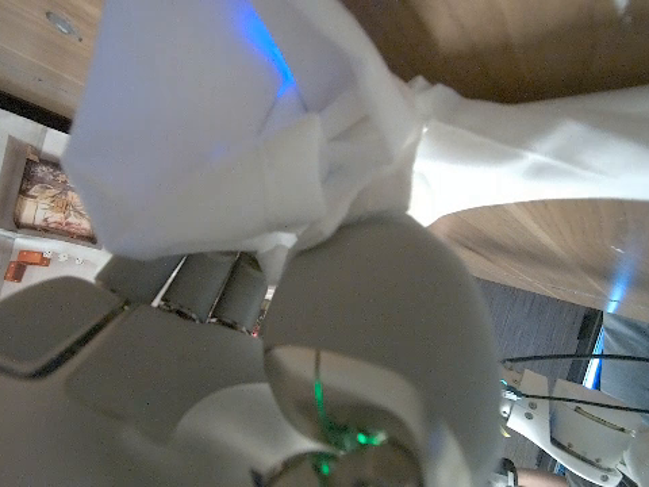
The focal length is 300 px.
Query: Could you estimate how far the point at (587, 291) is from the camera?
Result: 563 millimeters
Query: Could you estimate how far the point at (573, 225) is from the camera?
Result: 264 millimeters
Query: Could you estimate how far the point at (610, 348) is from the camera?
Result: 1060 millimeters
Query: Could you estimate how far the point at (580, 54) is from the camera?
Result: 106 millimeters
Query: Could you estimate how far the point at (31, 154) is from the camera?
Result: 439 millimeters
